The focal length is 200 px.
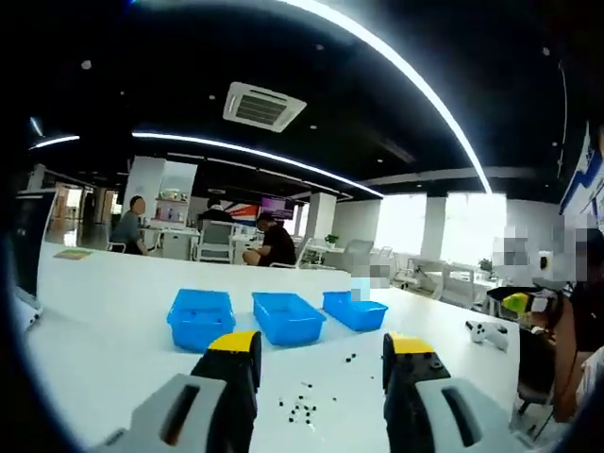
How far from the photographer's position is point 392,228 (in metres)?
5.205

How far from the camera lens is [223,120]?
2.434m

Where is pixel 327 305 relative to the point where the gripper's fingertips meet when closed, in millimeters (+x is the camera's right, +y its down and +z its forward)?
(33, 122, 437)

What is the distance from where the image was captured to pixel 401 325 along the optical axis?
0.512m

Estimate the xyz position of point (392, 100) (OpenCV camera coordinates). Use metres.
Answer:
(0.900, -1.735, 1.779)

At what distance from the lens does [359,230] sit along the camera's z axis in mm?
5877

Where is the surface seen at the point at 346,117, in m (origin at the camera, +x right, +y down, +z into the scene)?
(0.419, -1.787, 2.331)

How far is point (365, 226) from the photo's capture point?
5.746m

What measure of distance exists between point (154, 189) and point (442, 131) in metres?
5.301

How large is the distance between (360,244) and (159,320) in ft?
5.420

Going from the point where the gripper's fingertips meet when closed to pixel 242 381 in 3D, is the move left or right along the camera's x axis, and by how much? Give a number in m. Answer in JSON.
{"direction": "left", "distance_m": 0.028}

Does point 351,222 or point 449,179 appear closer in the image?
point 449,179

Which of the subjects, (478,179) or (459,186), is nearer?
(478,179)

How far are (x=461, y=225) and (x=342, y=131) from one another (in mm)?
3503

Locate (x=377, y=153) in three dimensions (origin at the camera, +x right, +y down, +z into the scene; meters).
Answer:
(1.147, -1.733, 3.318)

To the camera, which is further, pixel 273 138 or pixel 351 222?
pixel 351 222

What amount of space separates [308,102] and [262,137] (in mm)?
1354

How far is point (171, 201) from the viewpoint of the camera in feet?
9.794

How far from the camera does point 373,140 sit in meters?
2.861

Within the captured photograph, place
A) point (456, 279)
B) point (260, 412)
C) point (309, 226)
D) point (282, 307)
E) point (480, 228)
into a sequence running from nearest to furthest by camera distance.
point (260, 412) → point (282, 307) → point (456, 279) → point (480, 228) → point (309, 226)

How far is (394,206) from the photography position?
5209 millimetres

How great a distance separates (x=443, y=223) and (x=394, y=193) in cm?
166.3

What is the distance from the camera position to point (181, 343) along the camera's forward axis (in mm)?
246

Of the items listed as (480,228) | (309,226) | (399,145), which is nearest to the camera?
(399,145)

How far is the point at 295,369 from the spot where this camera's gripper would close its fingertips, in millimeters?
217

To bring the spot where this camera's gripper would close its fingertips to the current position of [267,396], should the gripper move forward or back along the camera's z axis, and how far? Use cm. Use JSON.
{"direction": "forward", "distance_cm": 7.7}

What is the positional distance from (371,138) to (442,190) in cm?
268.7
